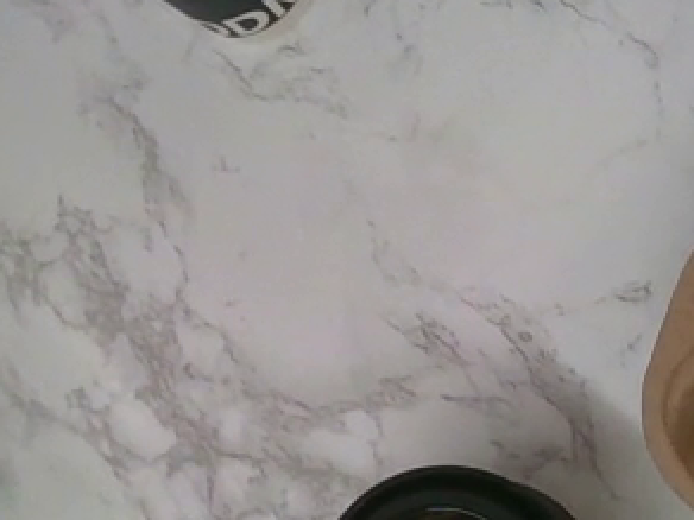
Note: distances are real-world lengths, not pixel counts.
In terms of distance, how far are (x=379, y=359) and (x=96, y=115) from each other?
206 mm

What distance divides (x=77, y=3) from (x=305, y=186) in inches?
7.11

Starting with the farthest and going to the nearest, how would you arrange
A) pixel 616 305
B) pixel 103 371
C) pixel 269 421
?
1. pixel 103 371
2. pixel 269 421
3. pixel 616 305

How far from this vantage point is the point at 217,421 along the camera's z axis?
1.375ft

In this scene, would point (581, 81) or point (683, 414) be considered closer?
point (683, 414)

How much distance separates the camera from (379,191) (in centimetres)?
41.5

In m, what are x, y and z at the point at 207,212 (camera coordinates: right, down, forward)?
(-0.066, -0.022, 0.447)

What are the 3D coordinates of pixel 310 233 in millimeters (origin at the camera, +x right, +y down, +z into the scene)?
(-17, -11, 423)

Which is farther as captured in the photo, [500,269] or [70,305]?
[70,305]

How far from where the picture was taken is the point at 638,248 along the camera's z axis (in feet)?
1.196

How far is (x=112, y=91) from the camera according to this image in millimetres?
488

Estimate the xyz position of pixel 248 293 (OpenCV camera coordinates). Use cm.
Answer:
(-4.5, 1.6, 42.8)

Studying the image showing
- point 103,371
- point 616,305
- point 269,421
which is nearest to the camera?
point 616,305

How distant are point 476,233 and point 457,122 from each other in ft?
0.165

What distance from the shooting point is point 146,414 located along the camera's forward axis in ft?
1.427

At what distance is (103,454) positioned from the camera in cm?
43.9

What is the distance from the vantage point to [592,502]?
347 mm

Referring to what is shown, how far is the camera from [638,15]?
0.388 meters

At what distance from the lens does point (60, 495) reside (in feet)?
1.455

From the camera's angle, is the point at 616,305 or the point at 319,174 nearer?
the point at 616,305

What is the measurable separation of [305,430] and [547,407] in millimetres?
105

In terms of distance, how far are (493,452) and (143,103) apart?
24.8cm

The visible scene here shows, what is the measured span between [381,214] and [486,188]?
0.047 m
